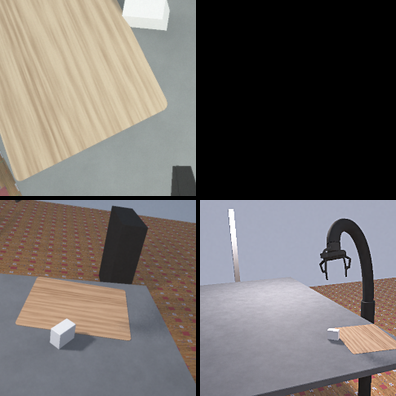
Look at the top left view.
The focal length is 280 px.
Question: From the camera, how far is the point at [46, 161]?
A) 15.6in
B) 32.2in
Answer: A

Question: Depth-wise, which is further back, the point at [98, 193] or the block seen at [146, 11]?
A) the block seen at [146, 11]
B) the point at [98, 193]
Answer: B

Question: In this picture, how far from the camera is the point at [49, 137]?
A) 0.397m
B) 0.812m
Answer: A

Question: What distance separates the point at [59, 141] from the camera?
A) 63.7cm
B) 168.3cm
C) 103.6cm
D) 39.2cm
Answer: D

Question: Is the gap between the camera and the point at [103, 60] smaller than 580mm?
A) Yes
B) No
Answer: A

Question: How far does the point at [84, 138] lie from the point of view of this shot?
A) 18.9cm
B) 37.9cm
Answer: B

